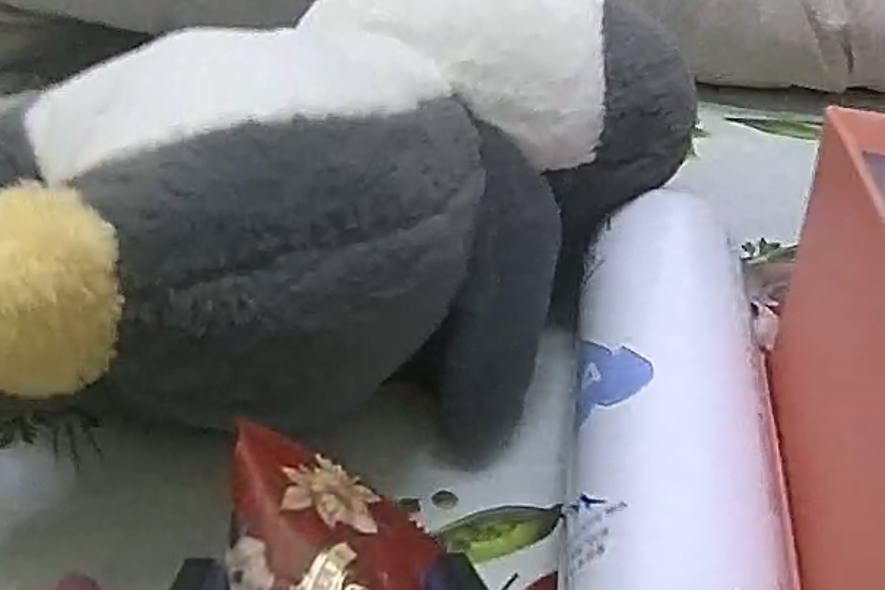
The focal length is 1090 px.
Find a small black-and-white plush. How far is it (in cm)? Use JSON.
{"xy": [215, 227], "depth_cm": 24.9}
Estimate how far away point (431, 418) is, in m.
0.349
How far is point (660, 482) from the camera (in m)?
0.252
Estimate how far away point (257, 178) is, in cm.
25.9
